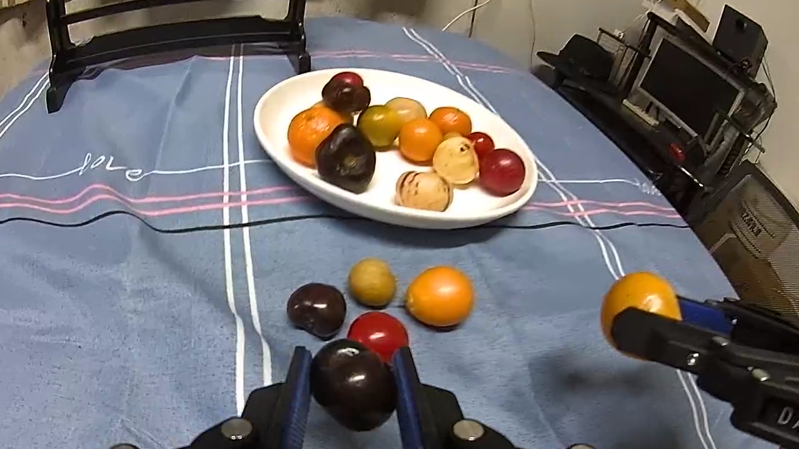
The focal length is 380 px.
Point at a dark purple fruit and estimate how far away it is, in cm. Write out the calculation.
Position in the image: (353, 384)
Edge pixels: (327, 412), (379, 356)
Size in the image = √((379 - 327)² + (412 - 356)²) = 76 px
Real size ≈ 2.3 cm
Distance = focal length · real size / size in the image = 380 · 2.3 / 76 = 11.5 cm
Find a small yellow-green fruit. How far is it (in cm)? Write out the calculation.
Position in the image: (372, 283)
Edge pixels: (347, 283), (397, 283)
Size in the image = 397 - 347 = 50 px
Real size ≈ 2.9 cm
Distance = focal length · real size / size in the image = 380 · 2.9 / 50 = 22.0 cm
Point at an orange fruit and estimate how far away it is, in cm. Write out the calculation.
Position in the image: (440, 296)
Edge pixels: (403, 297), (474, 297)
Size in the image = 474 - 403 = 71 px
Real size ≈ 4.1 cm
Distance = focal length · real size / size in the image = 380 · 4.1 / 71 = 21.9 cm
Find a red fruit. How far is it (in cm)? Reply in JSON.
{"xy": [379, 333], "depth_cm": 18.8}
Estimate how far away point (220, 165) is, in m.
0.30
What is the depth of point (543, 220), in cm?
30.7
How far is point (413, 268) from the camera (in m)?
0.25
